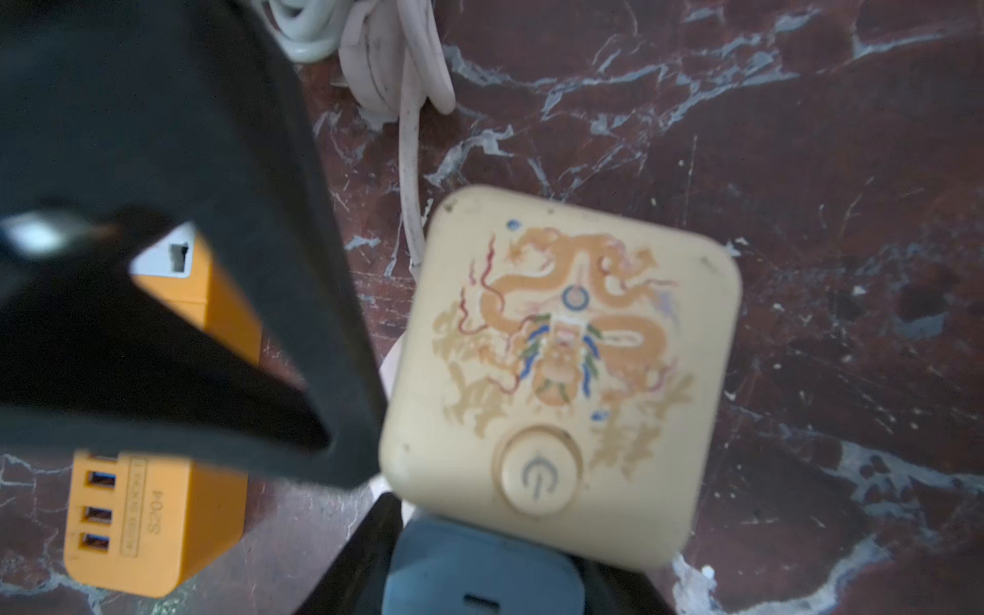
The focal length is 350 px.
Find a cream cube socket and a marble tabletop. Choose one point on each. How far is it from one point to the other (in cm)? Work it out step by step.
Cream cube socket: pixel (558, 373), depth ≈ 5.9 cm
Marble tabletop: pixel (799, 160), depth ≈ 13.9 cm
Offset across the image ≈ 13.3 cm
Depth offset = 13.9 − 5.9 = 8.0 cm
Straight-line distance = √(offset across the image² + depth offset²) = √(13.3² + 8.0²) = 15.5 cm
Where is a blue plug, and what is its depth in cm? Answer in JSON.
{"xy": [453, 570], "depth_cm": 7.2}
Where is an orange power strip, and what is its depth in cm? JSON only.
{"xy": [159, 521], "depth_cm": 12.9}
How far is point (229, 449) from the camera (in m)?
0.063
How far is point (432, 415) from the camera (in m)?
0.061
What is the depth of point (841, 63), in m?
0.139
